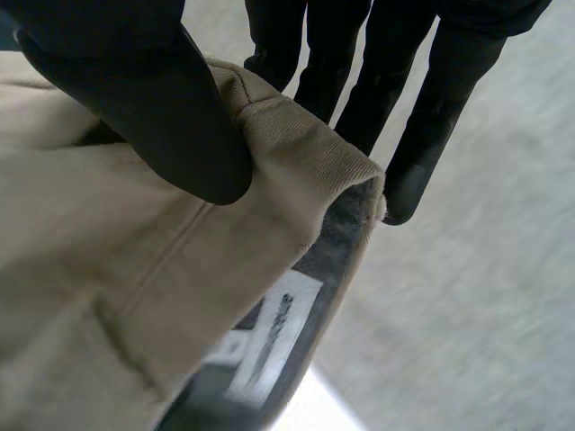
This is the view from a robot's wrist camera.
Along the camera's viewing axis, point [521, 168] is 0.568 metres out.
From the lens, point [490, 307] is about 0.608 metres away.
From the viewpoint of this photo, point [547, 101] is 0.531 metres away.
